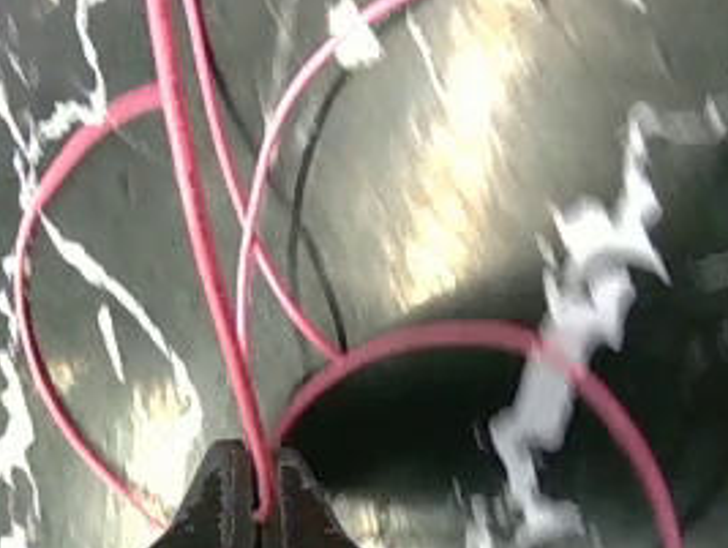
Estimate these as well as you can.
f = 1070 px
| the spot at pixel x=197, y=224 depth from viewpoint | 141 mm |
| the spot at pixel x=167, y=164 depth from viewpoint | 142 mm |
| the spot at pixel x=88, y=407 depth from viewpoint | 169 mm |
| the spot at pixel x=53, y=211 depth from viewpoint | 157 mm |
| the spot at pixel x=304, y=486 depth from viewpoint | 122 mm |
| the spot at pixel x=99, y=140 depth from viewpoint | 147 mm |
| the spot at pixel x=538, y=434 distance from viewpoint | 128 mm |
